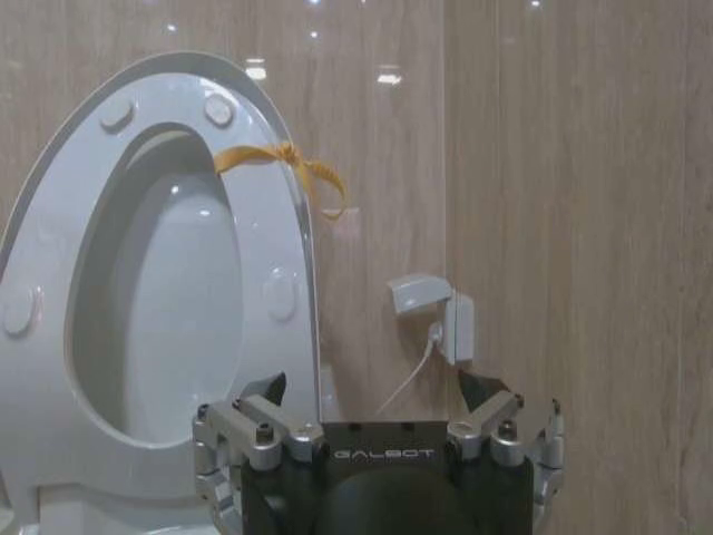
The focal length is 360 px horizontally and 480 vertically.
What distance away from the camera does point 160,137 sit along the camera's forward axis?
1.530 feet

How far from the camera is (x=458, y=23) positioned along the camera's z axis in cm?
69.7

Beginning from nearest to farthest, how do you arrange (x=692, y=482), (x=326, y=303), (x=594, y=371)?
(x=692, y=482)
(x=594, y=371)
(x=326, y=303)

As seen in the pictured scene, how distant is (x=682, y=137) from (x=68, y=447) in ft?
1.949

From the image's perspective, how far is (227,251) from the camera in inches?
19.44

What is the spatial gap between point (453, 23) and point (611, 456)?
2.082 ft

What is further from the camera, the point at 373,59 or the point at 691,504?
the point at 373,59

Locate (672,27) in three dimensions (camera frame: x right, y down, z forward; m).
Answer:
(0.236, -0.136, 0.269)

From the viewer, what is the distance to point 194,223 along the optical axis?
19.58 inches

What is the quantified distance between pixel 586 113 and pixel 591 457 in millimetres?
257

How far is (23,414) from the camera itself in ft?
1.189

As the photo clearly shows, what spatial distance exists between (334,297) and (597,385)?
1.590 ft

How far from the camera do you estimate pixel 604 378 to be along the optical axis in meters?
0.334

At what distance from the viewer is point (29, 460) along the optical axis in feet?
1.190

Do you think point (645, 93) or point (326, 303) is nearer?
point (645, 93)

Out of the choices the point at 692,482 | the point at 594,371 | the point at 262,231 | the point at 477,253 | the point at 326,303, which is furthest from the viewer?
the point at 326,303

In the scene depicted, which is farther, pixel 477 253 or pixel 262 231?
pixel 477 253

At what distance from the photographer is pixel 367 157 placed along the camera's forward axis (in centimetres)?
75.4

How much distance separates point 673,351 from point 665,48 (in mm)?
174

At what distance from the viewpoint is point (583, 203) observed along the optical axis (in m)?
0.362

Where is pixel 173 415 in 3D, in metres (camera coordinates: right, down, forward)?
(-0.242, 0.143, 0.461)

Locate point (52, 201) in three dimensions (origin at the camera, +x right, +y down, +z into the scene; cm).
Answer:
(-36.7, -5.9, 42.4)

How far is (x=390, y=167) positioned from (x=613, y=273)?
0.491m
